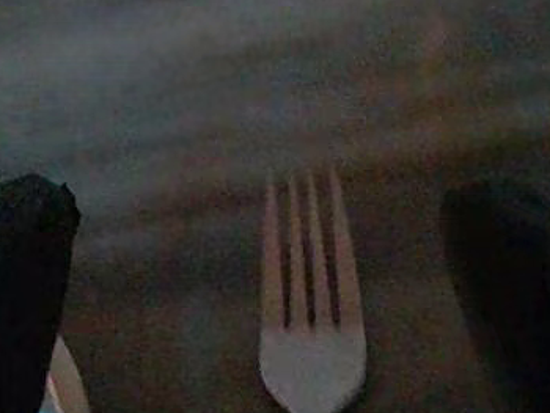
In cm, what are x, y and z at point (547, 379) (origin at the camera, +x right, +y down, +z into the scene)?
(3.1, 2.0, 7.6)

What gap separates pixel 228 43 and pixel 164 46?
2.5 cm

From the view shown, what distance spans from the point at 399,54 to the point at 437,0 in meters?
0.033

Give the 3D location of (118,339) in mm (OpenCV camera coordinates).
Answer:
(-35, 29, 141)

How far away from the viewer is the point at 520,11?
0.204 metres

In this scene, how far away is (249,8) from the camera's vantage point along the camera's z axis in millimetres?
235

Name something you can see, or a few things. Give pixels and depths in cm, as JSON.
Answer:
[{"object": "fork", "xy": [311, 341], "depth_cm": 13.3}]

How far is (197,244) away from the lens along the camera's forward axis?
0.158 meters

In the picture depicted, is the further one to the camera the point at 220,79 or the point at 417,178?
the point at 220,79

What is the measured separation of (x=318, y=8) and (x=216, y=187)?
0.301 feet

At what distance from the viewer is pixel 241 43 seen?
219 millimetres

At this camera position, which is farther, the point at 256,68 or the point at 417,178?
the point at 256,68

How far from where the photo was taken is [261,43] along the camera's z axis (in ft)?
0.711

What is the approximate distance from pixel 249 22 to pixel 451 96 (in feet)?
0.274

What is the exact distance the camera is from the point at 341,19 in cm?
21.9

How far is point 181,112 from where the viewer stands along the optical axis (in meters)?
0.198

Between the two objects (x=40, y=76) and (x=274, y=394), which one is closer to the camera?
(x=274, y=394)

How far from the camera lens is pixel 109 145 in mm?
193
